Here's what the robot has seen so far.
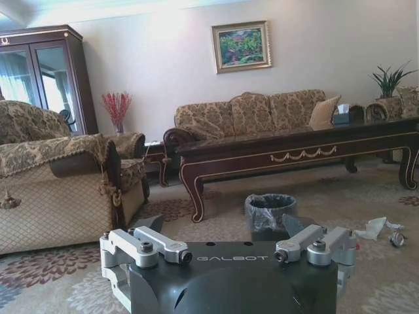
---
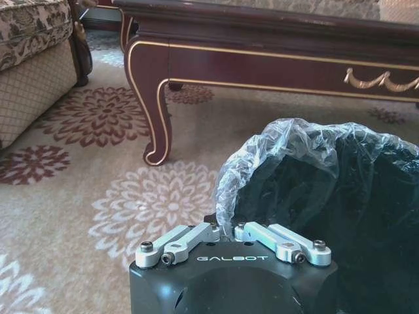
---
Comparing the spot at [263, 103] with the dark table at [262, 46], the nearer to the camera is the dark table at [262, 46].
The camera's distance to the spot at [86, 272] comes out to 1.9 feet.
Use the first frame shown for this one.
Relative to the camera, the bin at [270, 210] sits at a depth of 3.5 feet.
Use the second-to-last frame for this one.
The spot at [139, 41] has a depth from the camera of 11.9 feet.
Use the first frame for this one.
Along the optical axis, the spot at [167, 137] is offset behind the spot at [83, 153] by 5.0 feet.
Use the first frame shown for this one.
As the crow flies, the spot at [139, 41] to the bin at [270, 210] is 11.2 feet.
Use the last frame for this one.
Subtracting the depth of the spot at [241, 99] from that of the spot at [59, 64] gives -1.1 feet.
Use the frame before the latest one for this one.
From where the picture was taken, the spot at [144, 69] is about 12.0 feet away.
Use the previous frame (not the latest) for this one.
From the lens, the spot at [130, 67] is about 12.0 feet away.
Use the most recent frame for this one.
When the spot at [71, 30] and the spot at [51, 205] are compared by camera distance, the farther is the spot at [71, 30].
